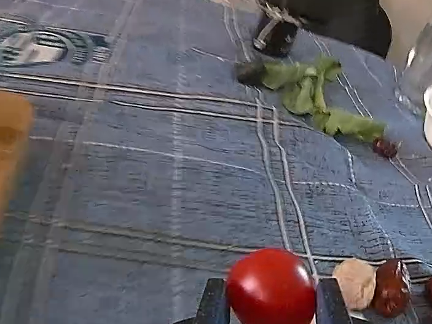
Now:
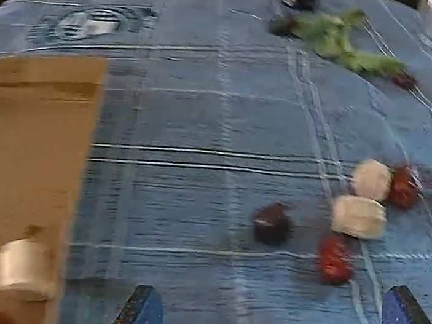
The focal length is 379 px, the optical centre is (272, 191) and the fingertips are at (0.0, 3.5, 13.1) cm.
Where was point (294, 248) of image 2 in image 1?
out of view
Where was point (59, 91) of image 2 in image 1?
out of view
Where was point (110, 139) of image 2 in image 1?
[28, 209]
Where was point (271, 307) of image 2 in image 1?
out of view
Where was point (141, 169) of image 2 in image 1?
[63, 258]
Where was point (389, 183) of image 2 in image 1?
[373, 287]
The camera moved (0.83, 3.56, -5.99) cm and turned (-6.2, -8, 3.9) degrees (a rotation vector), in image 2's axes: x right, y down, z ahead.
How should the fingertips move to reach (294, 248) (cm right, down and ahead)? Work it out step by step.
In image 1: out of view, so can't triangulate
Estimated depth ≈ 22.9 cm
Right of the camera = (x − centre x) × depth ÷ focal length = (294 − 272) × 22.9 ÷ 379 = 1.3 cm
Down from the camera = (y − centre y) × depth ÷ focal length = (248 − 191) × 22.9 ÷ 379 = 3.4 cm
From the fingertips = (right, down, depth) − fingertips = (1.3, 3.4, 22.9) − (0.0, 3.5, 13.1) = (1.3, -0.1, 9.8) cm
If I closed now, would that point be between the fingertips? no
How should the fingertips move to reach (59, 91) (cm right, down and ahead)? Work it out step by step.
In image 1: out of view, so can't triangulate
Estimated depth ≈ 26.5 cm
Right of the camera ≈ -17.3 cm
Down from the camera ≈ -8.1 cm
From the fingertips = (right, down, depth) − fingertips = (-17.3, -8.1, 26.5) − (0.0, 3.5, 13.1) = (-17.3, -11.6, 13.4) cm
If I closed now, would that point be between the fingertips? no
